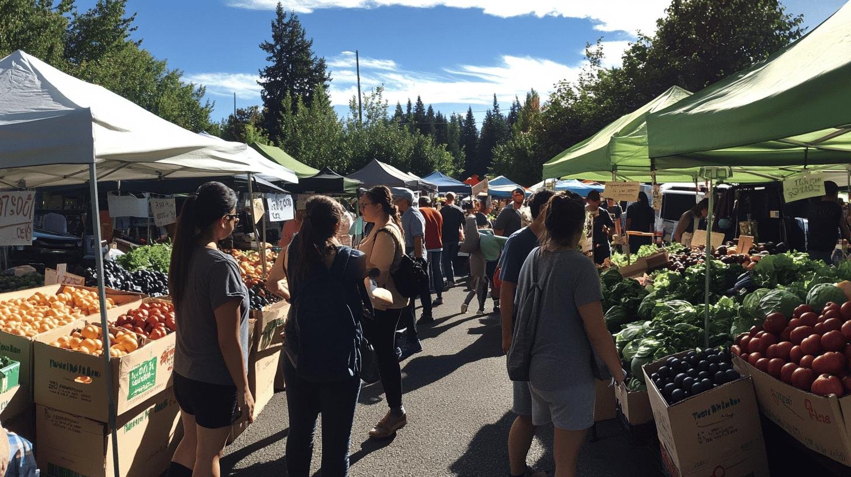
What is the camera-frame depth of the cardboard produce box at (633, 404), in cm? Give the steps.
Edges: (623, 383), (635, 426)
Real span across the view: about 26.9 cm
Span in the image = sqrt((635 - 623)^2 + (426 - 383)^2) = 45 px
Focal length: about 570 px
Depth = focal length * real span / span in the image = 570 * 26.9 / 45 = 340.7 cm
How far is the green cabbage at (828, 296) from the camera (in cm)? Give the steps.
Edges: (805, 303), (843, 290)
Real span across the view: about 22.9 cm
Span in the image = sqrt((843 - 805)^2 + (303 - 290)^2) = 40 px
Depth = focal length * real span / span in the image = 570 * 22.9 / 40 = 326.3 cm
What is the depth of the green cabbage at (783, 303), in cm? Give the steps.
Edges: (759, 302), (802, 302)
Real span across the view: about 25.9 cm
Span in the image = 802 - 759 = 43 px
Depth = focal length * real span / span in the image = 570 * 25.9 / 43 = 343.3 cm
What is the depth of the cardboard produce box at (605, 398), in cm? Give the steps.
Edges: (605, 380), (605, 420)
Real span across the view: about 29.4 cm
Span in the image = 420 - 380 = 40 px
Depth = focal length * real span / span in the image = 570 * 29.4 / 40 = 418.9 cm
